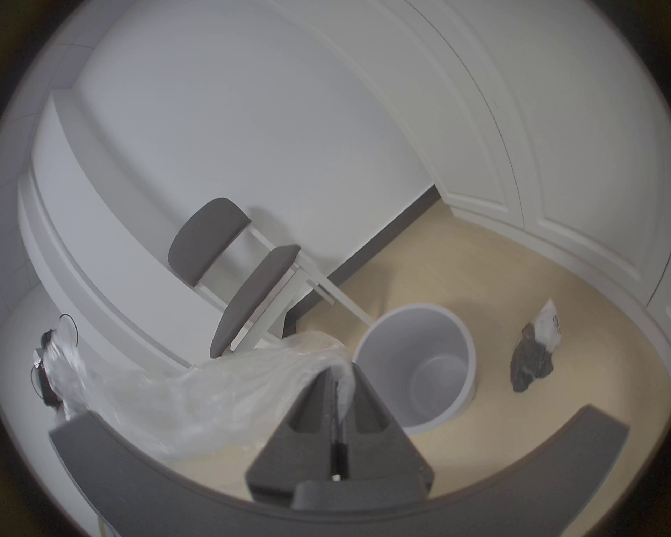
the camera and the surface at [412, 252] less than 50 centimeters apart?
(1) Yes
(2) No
2
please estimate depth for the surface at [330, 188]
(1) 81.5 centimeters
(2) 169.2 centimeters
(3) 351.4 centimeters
1
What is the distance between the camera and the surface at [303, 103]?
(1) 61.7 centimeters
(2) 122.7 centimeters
1
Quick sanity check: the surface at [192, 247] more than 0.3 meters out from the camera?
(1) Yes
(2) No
1
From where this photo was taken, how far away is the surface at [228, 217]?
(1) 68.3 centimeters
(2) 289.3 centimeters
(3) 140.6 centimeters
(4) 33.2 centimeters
1
